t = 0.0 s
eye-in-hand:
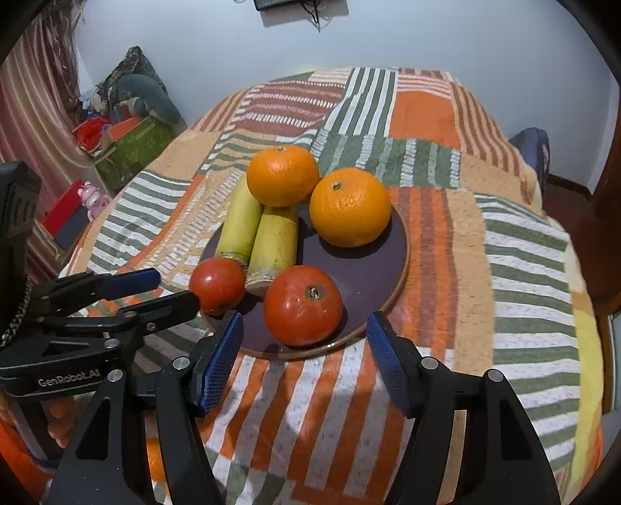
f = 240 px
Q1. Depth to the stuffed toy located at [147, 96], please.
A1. Approx. 98.5 centimetres

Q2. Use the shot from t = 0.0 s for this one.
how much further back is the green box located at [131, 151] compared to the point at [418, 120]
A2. Approx. 72.4 centimetres

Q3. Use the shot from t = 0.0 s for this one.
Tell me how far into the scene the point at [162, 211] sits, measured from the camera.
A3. Approx. 33.2 centimetres

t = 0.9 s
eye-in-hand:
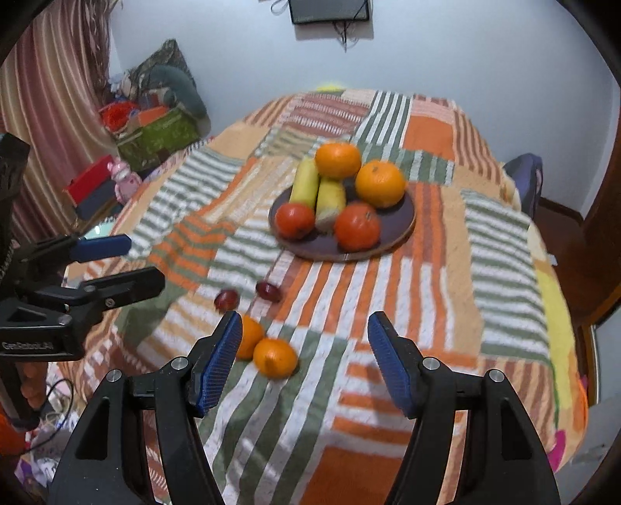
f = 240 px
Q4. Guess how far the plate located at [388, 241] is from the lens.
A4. Approx. 25.0 centimetres

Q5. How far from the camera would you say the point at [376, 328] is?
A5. Approx. 10.3 centimetres

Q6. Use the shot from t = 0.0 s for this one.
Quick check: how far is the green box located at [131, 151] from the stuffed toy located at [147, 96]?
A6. Approx. 37.3 centimetres

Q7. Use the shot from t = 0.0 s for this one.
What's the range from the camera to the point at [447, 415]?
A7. Approx. 4.8 centimetres

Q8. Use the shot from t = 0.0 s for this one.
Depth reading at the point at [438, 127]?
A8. Approx. 29.7 centimetres

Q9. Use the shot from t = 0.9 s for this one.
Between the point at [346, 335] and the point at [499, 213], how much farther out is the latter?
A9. Approx. 6.8 centimetres

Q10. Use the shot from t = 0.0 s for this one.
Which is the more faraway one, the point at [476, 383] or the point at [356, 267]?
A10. The point at [356, 267]

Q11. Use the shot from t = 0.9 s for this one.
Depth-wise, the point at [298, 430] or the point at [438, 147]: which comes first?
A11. The point at [298, 430]

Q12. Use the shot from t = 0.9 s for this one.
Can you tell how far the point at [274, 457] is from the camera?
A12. Approx. 11.6 centimetres

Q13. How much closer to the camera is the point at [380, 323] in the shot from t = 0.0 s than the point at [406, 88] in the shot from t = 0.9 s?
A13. 87.2 centimetres

